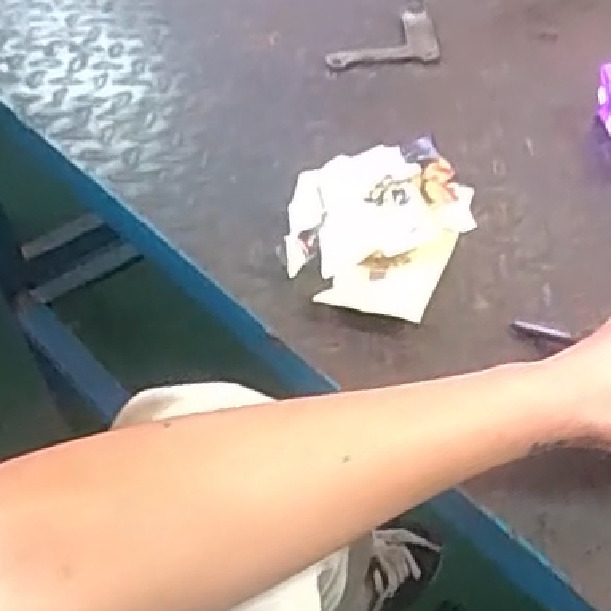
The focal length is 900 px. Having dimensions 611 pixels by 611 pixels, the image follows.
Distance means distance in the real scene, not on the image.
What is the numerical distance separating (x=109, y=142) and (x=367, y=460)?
1.474 ft

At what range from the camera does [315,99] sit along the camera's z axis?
764 millimetres

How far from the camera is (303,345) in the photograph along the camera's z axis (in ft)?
1.83

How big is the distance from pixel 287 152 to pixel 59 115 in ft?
0.63

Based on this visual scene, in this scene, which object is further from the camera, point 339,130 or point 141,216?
point 339,130

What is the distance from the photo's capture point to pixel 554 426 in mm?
401

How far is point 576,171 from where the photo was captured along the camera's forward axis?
66.1cm

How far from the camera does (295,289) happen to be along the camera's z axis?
1.928 feet

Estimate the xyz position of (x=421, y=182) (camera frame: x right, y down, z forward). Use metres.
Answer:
(0.077, -0.079, 0.604)

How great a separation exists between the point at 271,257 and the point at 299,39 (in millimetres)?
293

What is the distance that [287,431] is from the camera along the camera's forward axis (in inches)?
14.47

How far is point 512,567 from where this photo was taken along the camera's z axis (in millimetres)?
429

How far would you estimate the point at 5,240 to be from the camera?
1367 mm

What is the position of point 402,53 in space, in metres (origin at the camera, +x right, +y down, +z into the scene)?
(0.084, -0.208, 0.796)

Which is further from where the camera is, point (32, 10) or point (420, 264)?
point (32, 10)

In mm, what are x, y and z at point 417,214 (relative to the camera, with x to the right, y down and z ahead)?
(74, -58, 602)

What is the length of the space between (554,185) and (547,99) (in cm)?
11.2

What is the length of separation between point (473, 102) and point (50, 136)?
0.33 m

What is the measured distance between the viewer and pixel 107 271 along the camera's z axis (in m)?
1.32

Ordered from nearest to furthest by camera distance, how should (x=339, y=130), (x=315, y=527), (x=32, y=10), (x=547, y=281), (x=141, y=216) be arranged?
(x=315, y=527) < (x=547, y=281) < (x=141, y=216) < (x=339, y=130) < (x=32, y=10)

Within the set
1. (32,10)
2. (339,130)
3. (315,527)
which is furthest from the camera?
(32,10)

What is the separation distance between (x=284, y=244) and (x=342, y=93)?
219 mm

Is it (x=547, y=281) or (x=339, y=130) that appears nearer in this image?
(x=547, y=281)
